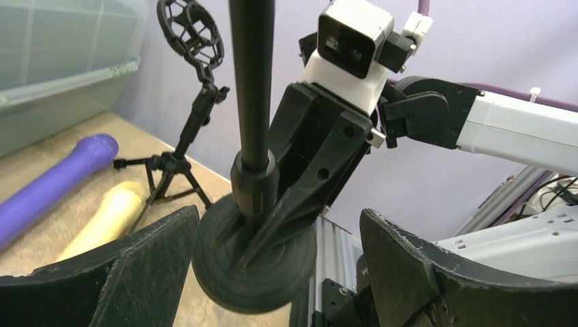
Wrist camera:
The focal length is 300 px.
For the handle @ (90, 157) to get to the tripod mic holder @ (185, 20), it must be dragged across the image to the right.
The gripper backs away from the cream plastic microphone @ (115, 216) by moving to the right.
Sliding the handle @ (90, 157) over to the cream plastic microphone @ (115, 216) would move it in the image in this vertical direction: down.
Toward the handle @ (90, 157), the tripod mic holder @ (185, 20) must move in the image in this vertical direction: down.
